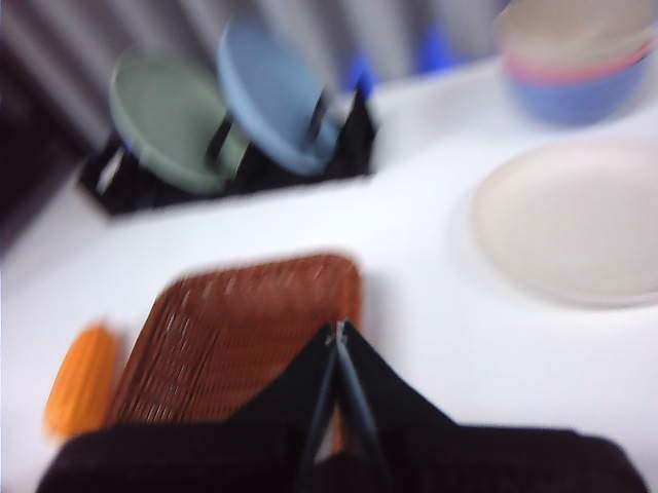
What's the camera depth reading for the basket at 248,329? [m] Leave out the unit. 0.441
I'd like the distance from the camera to the spot at 633,250. [m] Leave out the unit. 0.379
Estimate depth: the spot at 503,309. [m] Leave out the unit. 0.385
From the camera's point of view, which is nearer: the spot at 296,404 or the spot at 389,70? spot at 296,404
The basket at 248,329 and the spot at 209,195: distance? [m] Leave out the unit. 0.255
